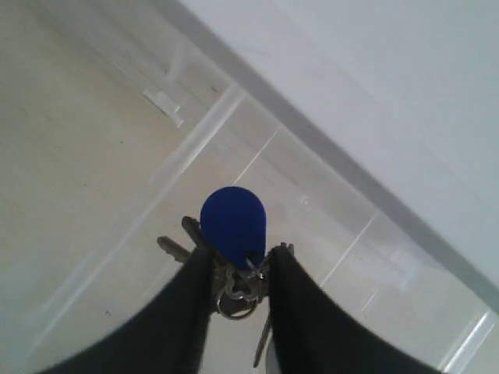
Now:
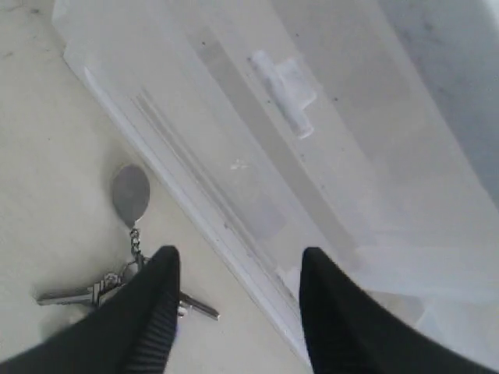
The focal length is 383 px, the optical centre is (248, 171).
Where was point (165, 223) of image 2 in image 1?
[118, 91]
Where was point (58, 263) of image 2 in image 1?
[35, 131]
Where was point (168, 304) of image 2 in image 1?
on the gripper
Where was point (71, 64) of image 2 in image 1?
out of view
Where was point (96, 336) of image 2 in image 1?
on the gripper
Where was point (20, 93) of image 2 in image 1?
out of view
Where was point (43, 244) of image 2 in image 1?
[20, 117]
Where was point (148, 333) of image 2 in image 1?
on the gripper
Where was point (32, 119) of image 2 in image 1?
out of view
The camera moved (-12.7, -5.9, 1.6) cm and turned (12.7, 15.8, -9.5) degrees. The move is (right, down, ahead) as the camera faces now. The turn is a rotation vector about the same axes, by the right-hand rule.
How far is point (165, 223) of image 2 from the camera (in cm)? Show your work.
Match in image 1: (118, 91)
Lens distortion: small
Corrected for the turn = (118, 91) rotated by (-12.7, -15.8, 9.5) degrees = (1, 140)
Shift in x = 1 − 165 = -164 px
Pixels from centre = 1 − 248 = -247 px
Depth = (focal length × move right − pixels from centre × move ahead) / shift = (383 × (-12.7) − (-247) × 1.6) / (-164) = (-4864.1 − (-395.2)) / (-164) = -4468.9 / (-164) = 27.2 cm
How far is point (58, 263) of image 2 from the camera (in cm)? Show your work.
Match in image 1: (35, 131)
Lens distortion: small
Corrected for the turn = (35, 131) rotated by (-12.7, -15.8, 9.5) degrees = (-124, 165)
Shift in x = -124 − 58 = -182 px
Pixels from centre = -124 − 248 = -372 px
Depth = (focal length × move right − pixels from centre × move ahead) / shift = (383 × (-12.7) − (-372) × 1.6) / (-182) = (-4864.1 − (-595.2)) / (-182) = -4268.9 / (-182) = 23.5 cm
